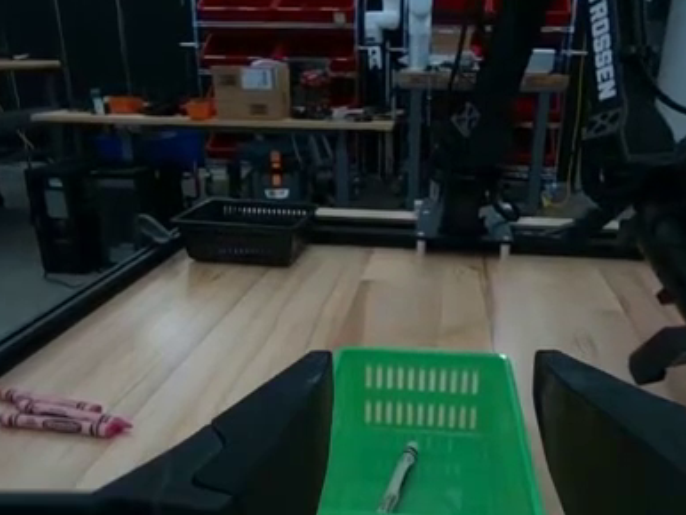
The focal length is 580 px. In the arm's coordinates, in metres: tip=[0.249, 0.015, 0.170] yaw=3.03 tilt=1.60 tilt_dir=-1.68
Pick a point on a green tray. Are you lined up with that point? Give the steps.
Green tray: pixel (425, 487)
Where the gripper would land, going straight down: below the picture
Gap right in the picture ≈ 0.012 m
Gap up in the picture ≈ 0.190 m
Picture right, in the arm's axes = (cos(yaw), sin(yaw)) = (cos(3.03), sin(3.03)) = (-0.994, 0.111)
Picture up, in the arm's axes = (-sin(yaw), cos(yaw)) = (-0.111, -0.994)
Move = gap right × picture right + gap up × picture up = 0.012 × (-0.994, 0.111) + 0.190 × (-0.111, -0.994) = (-0.033, -0.188) m
Target = tip + move = (0.249, 0.015) + (-0.033, -0.188) = (0.216, -0.173) m
Length of the move = √((-0.033)² + (-0.188)²) = 0.191 m
Lined up (within 0.02 m)? 0.191 ≥ 0.02, so no
